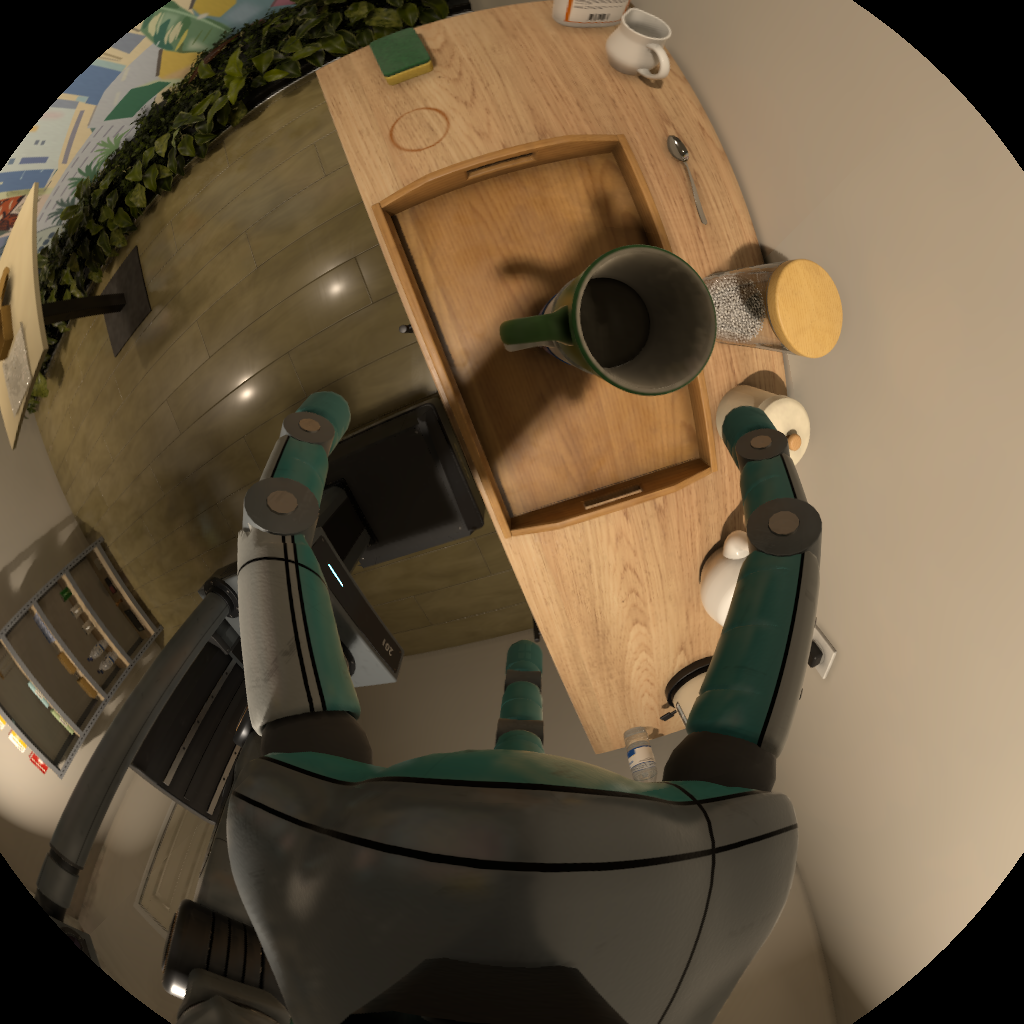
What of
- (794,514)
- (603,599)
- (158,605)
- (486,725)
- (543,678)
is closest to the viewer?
(794,514)

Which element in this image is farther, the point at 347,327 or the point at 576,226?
the point at 347,327

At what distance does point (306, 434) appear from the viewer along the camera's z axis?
90 mm

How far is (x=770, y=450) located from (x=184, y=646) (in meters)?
0.684

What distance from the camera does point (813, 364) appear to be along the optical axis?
357 mm

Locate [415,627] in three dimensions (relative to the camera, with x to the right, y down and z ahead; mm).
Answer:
(-493, 591, 1790)

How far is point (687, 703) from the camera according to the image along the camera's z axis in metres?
0.654

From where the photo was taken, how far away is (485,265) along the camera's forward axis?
37.0 cm

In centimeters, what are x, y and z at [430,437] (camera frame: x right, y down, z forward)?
(-24.7, -22.6, 109.0)

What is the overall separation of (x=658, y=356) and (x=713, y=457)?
0.289m

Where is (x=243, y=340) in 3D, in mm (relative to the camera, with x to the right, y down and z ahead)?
(-1100, -702, 1124)

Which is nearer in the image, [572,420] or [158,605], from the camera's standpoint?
[572,420]

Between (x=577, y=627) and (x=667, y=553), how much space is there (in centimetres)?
20.6

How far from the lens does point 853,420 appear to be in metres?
0.315

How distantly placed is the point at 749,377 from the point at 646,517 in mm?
265

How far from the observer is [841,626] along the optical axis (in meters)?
0.417

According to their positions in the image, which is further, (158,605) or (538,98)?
(158,605)

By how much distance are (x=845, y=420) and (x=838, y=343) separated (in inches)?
3.96

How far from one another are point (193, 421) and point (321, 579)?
1.944 meters

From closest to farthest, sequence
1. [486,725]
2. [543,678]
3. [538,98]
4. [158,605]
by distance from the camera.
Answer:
1. [538,98]
2. [486,725]
3. [543,678]
4. [158,605]

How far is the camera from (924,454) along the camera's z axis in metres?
0.208

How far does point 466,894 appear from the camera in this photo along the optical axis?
1.6cm

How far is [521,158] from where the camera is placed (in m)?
0.289
